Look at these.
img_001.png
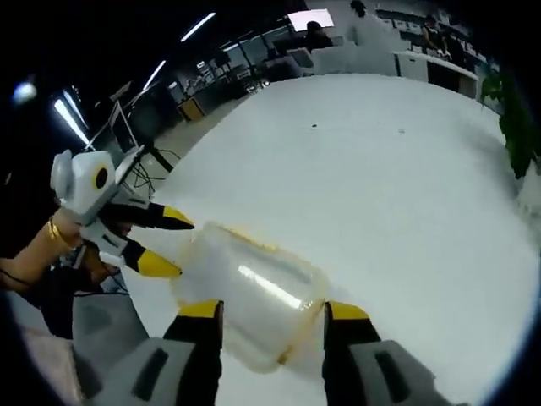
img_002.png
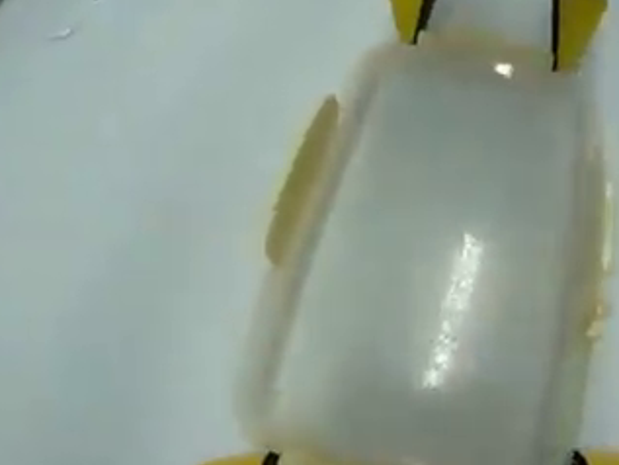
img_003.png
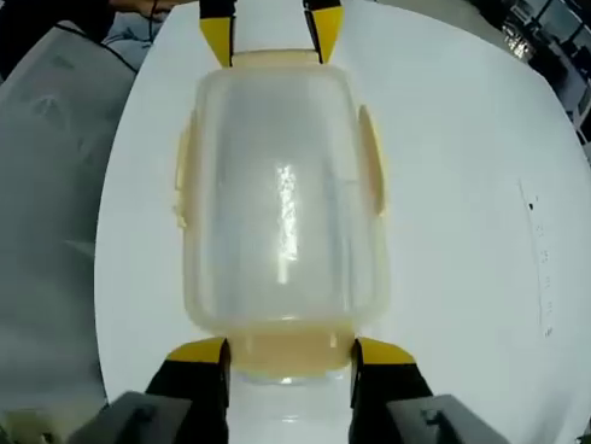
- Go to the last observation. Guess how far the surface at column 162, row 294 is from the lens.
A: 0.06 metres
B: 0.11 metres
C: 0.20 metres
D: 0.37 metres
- C: 0.20 metres
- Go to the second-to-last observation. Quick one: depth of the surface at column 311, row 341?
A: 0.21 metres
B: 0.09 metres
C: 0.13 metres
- C: 0.13 metres
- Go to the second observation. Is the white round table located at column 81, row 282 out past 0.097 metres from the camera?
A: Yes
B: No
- A: Yes
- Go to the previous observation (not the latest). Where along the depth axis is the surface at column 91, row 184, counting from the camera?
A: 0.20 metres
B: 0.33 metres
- A: 0.20 metres
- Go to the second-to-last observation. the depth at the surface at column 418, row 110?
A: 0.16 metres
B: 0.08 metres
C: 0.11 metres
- A: 0.16 metres
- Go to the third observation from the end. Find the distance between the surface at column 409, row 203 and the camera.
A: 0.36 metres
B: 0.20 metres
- B: 0.20 metres
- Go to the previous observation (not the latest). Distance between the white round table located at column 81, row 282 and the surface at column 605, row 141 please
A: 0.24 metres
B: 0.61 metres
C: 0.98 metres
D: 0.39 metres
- A: 0.24 metres
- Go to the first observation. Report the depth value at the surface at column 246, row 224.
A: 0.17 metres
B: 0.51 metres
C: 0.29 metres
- C: 0.29 metres
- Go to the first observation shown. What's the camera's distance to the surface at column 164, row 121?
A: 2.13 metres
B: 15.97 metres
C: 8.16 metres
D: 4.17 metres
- D: 4.17 metres
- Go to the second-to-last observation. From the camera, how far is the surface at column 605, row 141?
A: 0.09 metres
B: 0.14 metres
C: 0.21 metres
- B: 0.14 metres
